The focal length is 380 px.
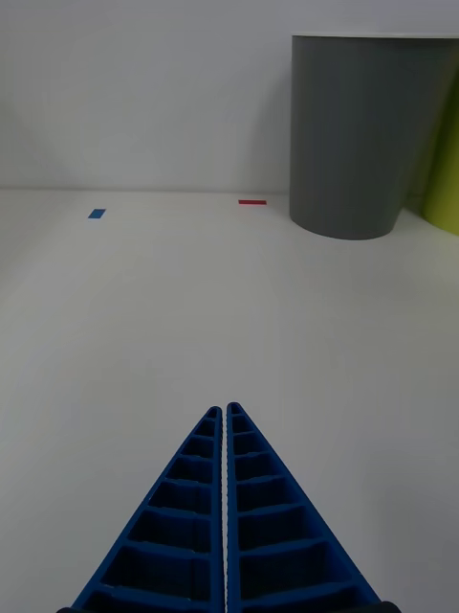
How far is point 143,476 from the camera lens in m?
0.223

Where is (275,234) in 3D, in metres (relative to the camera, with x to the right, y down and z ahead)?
(0.066, -0.103, 0.521)

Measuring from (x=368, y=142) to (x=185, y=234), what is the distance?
0.826 ft

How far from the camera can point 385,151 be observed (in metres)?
0.436

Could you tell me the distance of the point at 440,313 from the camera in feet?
1.238

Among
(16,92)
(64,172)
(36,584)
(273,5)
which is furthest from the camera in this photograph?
(64,172)

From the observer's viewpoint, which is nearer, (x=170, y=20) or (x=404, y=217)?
(x=170, y=20)

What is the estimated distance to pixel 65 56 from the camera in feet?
1.742

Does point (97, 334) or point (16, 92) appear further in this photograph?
point (16, 92)

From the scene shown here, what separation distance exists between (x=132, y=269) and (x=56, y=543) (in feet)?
0.969

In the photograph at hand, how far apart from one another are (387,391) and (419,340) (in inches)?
3.28

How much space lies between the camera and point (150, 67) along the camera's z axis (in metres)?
0.538

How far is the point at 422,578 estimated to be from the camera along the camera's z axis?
0.181m

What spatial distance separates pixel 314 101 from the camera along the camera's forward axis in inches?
17.05

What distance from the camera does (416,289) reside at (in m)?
0.412

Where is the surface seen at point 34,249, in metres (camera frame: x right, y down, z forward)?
(-0.245, -0.075, 0.474)

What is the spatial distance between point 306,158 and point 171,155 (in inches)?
9.46

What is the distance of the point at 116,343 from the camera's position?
0.328 meters

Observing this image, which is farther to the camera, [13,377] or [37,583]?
[13,377]

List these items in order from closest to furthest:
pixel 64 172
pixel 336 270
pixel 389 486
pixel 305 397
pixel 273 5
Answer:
pixel 389 486 → pixel 305 397 → pixel 336 270 → pixel 273 5 → pixel 64 172

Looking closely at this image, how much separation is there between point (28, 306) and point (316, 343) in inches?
11.16

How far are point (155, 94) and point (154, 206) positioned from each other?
0.534 feet

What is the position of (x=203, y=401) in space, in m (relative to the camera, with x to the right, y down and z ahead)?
(-0.018, 0.068, 0.273)
